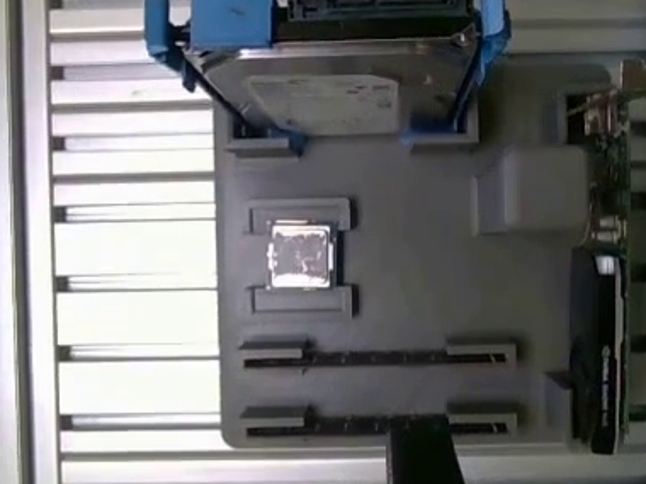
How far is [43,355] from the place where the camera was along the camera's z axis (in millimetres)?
388

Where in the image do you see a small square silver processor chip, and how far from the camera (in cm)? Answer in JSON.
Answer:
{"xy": [301, 255], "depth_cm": 35.5}

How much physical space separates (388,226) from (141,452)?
188 mm

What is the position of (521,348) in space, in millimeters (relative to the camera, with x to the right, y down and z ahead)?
(107, 58, 356)

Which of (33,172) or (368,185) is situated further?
(33,172)

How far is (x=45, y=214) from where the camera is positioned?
0.388 metres

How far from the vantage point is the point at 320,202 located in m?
0.356

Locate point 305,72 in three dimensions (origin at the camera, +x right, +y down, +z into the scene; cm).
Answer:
(-0.6, -6.1, 24.2)

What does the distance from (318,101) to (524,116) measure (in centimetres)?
13.2

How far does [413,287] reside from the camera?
0.361 metres

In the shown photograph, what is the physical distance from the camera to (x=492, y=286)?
0.357 m

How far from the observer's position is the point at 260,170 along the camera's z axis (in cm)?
36.7

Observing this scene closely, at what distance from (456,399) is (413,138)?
143 mm

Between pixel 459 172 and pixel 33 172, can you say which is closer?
pixel 459 172

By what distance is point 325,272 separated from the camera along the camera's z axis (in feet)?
1.160

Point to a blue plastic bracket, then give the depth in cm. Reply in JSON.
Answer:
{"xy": [232, 16], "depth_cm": 21.6}

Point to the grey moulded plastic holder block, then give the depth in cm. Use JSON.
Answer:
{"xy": [407, 299], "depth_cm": 36.1}

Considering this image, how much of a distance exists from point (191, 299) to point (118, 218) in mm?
62

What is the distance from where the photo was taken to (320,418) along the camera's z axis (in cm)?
36.5
